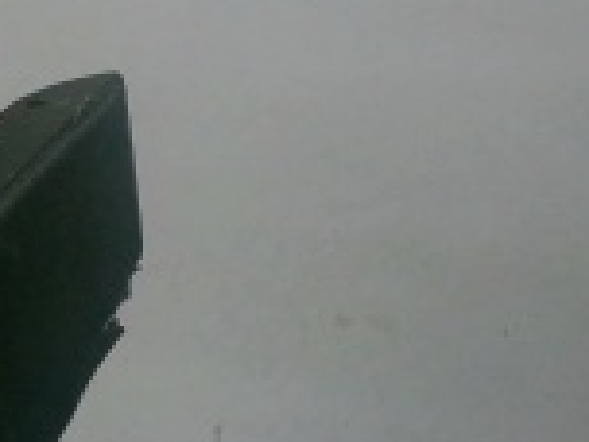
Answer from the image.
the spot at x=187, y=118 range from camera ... 0.181 meters
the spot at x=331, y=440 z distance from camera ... 0.142 meters
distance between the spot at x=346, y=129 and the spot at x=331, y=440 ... 0.060 meters
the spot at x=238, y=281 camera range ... 0.160 meters
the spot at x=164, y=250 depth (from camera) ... 0.168 meters
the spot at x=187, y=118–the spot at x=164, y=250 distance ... 0.030 meters
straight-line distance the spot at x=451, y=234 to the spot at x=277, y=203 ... 0.035 meters
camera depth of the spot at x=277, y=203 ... 0.165 meters
